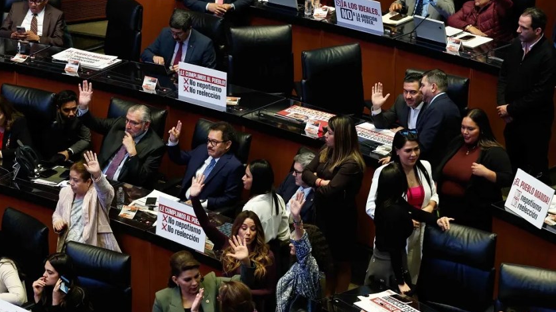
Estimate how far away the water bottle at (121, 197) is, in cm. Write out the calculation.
Endpoints: (120, 186), (120, 208)
True size: about 14.8 cm
Size in the image = 208 - 186 = 22 px
Focal length: about 2130 px
Distance = focal length * true size / size in the image = 2130 * 14.8 / 22 = 1432.9 cm
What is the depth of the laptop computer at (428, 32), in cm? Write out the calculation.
Endpoints: (413, 26), (446, 33)
True size: about 25.6 cm
Size in the image = sqrt((446 - 413)^2 + (33 - 26)^2) = 34 px
Distance = focal length * true size / size in the image = 2130 * 25.6 / 34 = 1603.8 cm
